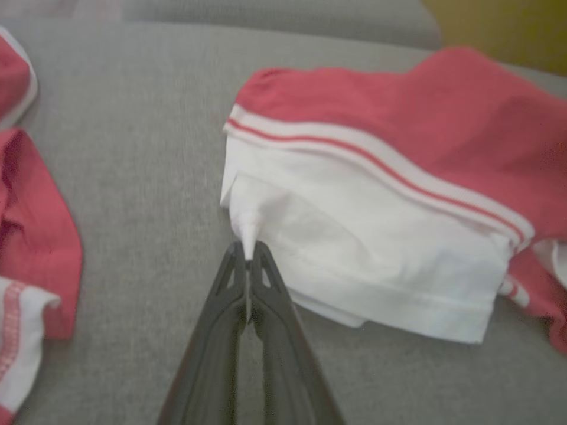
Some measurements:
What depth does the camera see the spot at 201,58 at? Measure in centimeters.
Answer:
21.9 centimeters.
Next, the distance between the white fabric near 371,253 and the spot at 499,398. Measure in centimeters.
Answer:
8.1 centimeters.
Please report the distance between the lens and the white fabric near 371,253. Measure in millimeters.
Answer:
124 millimeters.
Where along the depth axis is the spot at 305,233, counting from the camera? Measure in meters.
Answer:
0.119 meters.
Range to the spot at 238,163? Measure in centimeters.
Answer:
15.1 centimeters.
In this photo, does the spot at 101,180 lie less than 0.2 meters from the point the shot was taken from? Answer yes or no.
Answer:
Yes.
